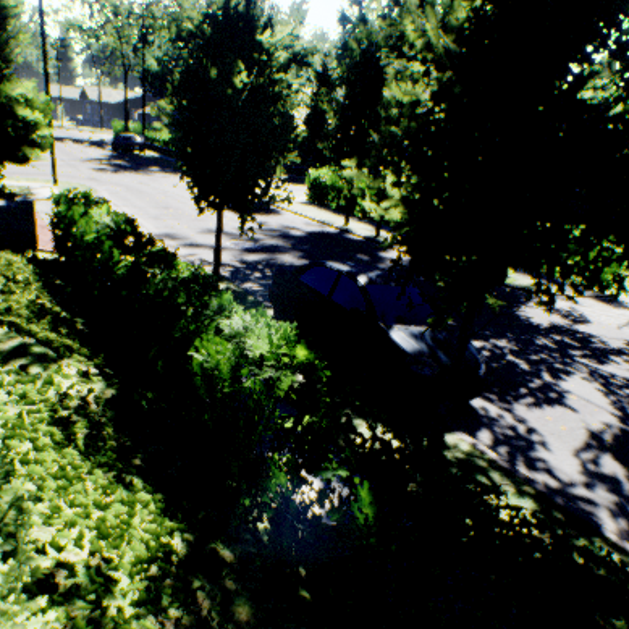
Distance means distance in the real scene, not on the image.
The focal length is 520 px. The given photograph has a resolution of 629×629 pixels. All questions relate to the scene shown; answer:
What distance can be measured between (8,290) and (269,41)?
737cm

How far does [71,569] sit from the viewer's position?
322cm

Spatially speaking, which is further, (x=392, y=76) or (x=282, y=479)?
(x=392, y=76)

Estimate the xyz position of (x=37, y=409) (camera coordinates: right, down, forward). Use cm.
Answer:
(-291, 101, 514)

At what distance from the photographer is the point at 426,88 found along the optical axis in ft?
21.0

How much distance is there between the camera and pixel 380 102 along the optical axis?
23999mm

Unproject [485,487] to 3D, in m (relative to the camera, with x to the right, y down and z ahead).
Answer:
(1.14, 1.17, 3.42)

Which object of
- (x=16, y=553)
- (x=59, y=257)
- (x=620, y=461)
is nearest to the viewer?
(x=16, y=553)

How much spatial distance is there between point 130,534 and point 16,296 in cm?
590

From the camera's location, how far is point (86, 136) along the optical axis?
226ft

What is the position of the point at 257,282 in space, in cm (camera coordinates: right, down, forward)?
(-163, -80, 1461)

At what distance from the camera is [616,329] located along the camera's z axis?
14.8 metres

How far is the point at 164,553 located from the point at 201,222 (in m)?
19.4

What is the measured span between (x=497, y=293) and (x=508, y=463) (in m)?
10.5

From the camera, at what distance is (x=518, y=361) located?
11339mm

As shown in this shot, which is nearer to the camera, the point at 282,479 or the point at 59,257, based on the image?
the point at 282,479

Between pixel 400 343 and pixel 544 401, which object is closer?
pixel 400 343

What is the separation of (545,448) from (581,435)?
0.97 meters

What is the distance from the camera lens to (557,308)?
1612 centimetres

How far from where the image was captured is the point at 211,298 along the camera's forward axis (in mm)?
6971

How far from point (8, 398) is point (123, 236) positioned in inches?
237

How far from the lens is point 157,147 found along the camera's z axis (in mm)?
55648

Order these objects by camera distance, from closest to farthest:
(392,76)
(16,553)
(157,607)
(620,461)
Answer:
(16,553)
(157,607)
(392,76)
(620,461)
